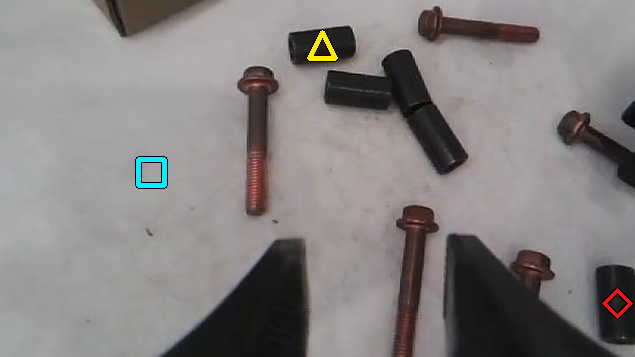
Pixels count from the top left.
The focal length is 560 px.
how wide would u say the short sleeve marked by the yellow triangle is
Roughly 0.016 metres
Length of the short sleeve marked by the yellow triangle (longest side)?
Roughly 0.035 metres
